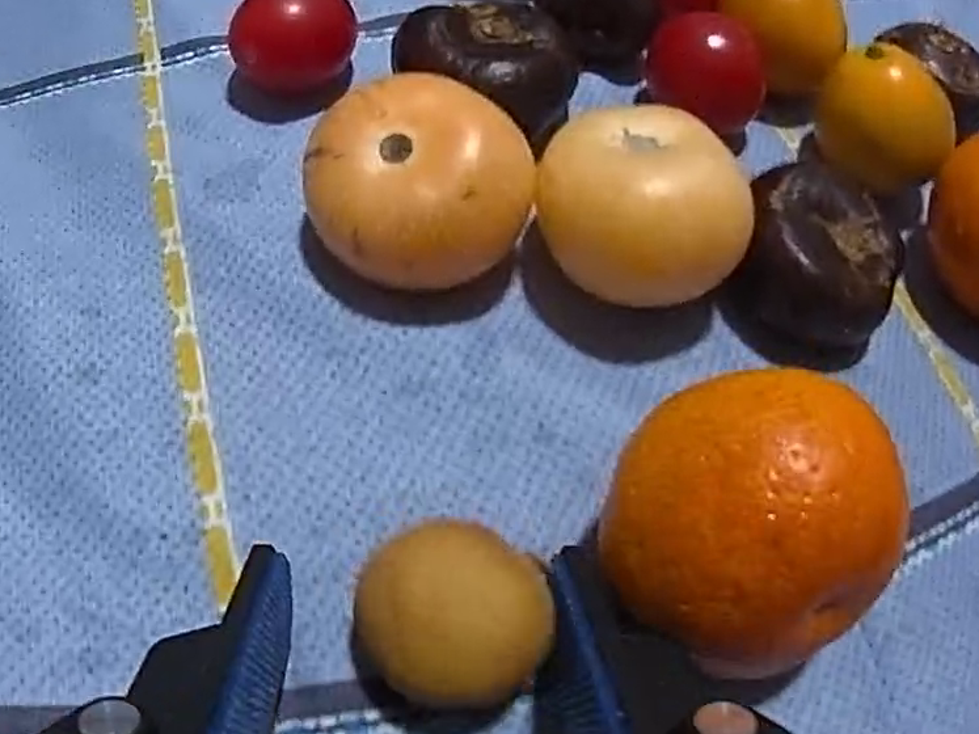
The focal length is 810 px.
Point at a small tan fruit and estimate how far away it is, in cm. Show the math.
Position in the image: (454, 612)
Endpoints: (354, 614), (553, 614)
Apparent size = 553 - 354 = 199 px
Actual size ≈ 2.7 cm
Distance = focal length · actual size / apparent size = 810 · 2.7 / 199 = 11.0 cm
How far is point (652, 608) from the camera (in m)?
0.097
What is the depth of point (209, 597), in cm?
12.5
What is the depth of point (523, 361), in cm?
15.0
